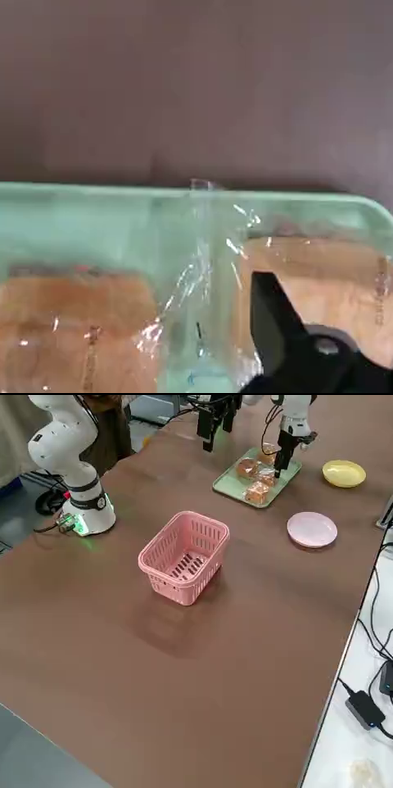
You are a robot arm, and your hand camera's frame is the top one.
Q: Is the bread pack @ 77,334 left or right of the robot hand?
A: left
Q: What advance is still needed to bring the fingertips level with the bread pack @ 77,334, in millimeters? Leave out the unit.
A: 16
